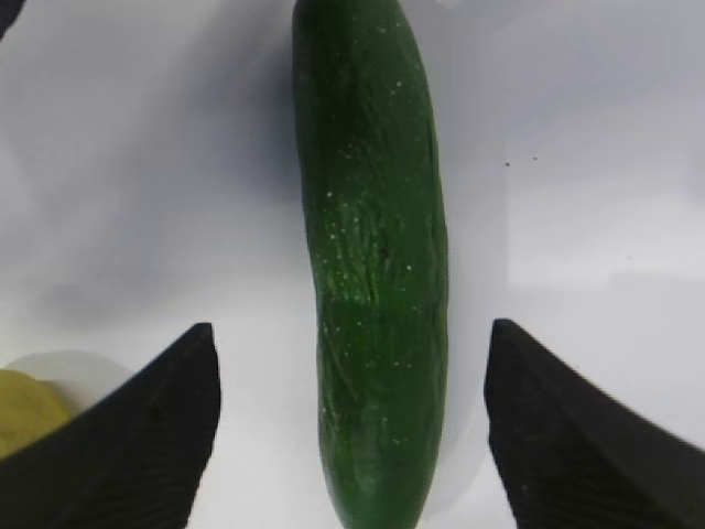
What's the depth to the cucumber near <373, 254>? -> 154 millimetres.
Depth-wise, the spot at pixel <155, 397> or the lemon near <28, 411>: which comes first? -> The spot at pixel <155, 397>.
is the spot at pixel <321, 423> closer than 300 millimetres to the camera
Return a boolean. -> True
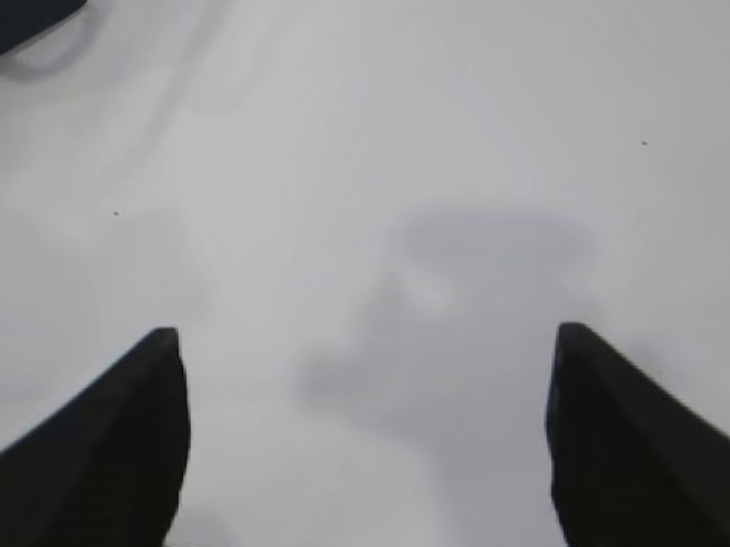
What's the depth to the spot at pixel <718, 34>? -> 525 millimetres.
Depth-wise, the spot at pixel <646, 109> or the spot at pixel <220, 459>: which comes first? -> The spot at pixel <220, 459>.
is the table near <416, 110> closer than 190 millimetres to the camera
Return a boolean. -> False
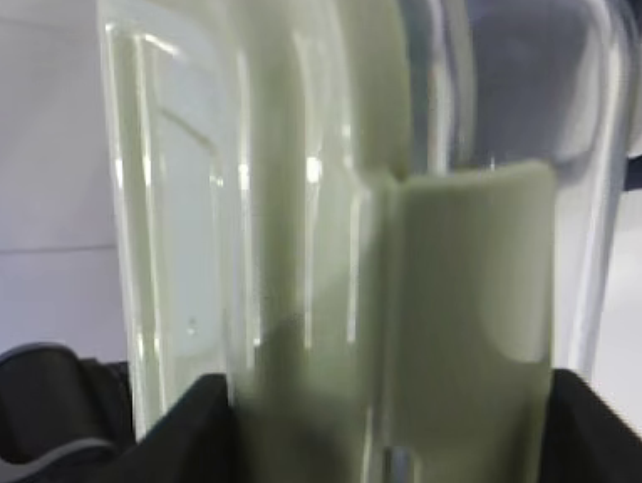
What's the depth to the box near <388, 388>? -> 92 millimetres.
Depth-wise, the spot at pixel <468, 244> or the spot at pixel <629, 415>: which comes first? -> The spot at pixel <468, 244>.
is the spot at pixel <441, 151> closer than 200 millimetres to the camera
Return a boolean. -> True
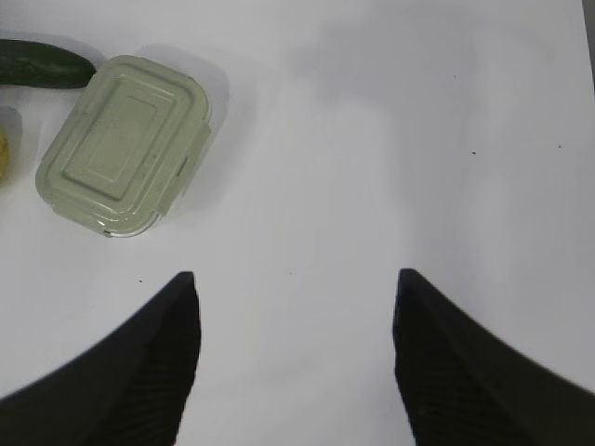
What's the depth to the lunch box near <125, 143>? -> 364 millimetres.
is the spot at pixel <95, 86> closer than 600 millimetres to the camera
Return a boolean. -> True
